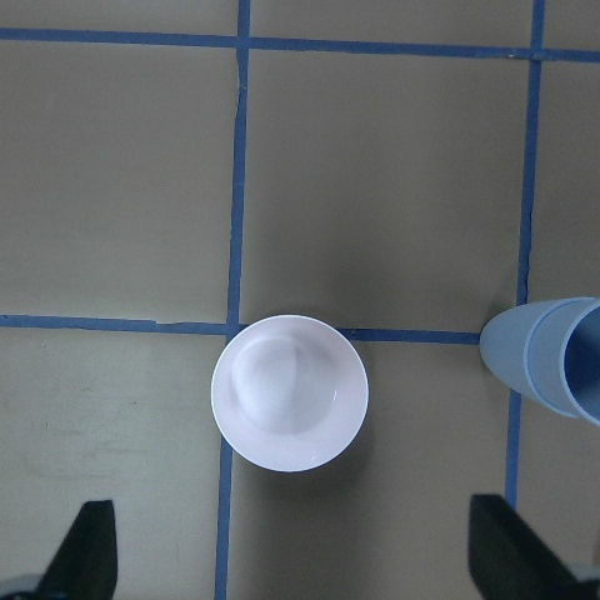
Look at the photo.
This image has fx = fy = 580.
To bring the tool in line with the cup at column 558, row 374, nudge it right.
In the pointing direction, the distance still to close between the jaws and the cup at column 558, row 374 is 0.185 meters.
